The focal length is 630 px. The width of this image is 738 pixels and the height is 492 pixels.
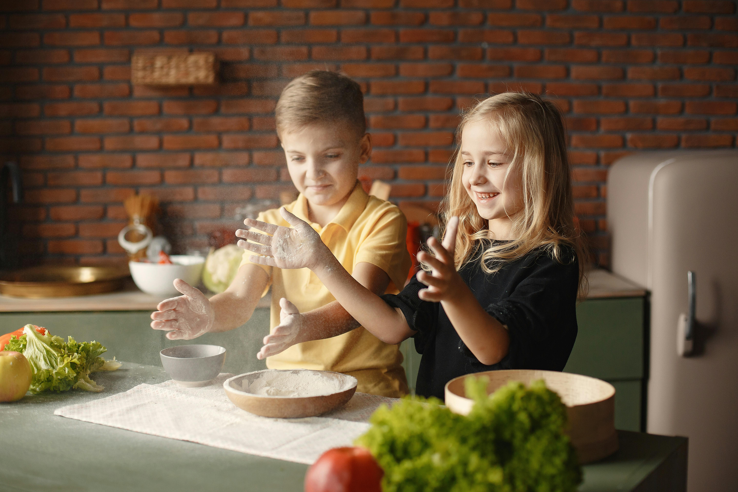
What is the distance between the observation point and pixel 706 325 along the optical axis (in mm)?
2039

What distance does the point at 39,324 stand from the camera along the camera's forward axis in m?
2.02

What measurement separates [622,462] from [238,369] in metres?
0.76

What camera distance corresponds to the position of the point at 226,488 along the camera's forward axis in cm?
73

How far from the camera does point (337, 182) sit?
49.9 inches

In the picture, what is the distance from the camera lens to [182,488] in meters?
0.73

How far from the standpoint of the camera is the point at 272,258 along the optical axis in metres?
1.10

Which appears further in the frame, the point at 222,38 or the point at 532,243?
the point at 222,38

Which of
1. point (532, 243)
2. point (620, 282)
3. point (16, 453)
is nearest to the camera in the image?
point (16, 453)

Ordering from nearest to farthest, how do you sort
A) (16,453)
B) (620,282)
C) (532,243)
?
(16,453)
(532,243)
(620,282)

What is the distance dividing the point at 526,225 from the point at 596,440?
1.59ft

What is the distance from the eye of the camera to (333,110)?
1245 mm

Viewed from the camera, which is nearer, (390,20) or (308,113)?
(308,113)

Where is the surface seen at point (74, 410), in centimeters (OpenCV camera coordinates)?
(-46, 26, 99)

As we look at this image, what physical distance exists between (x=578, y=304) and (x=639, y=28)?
1365mm

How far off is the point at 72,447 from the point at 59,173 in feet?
6.46

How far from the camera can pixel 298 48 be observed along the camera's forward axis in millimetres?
2502

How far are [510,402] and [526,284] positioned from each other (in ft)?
1.62

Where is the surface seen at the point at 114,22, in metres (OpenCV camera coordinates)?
(-1.01, -0.89, 2.49)

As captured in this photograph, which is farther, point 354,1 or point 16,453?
point 354,1

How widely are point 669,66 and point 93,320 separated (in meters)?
2.40

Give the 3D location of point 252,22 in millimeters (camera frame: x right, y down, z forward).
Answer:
(-463, -885, 2484)

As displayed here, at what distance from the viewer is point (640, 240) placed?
7.08ft
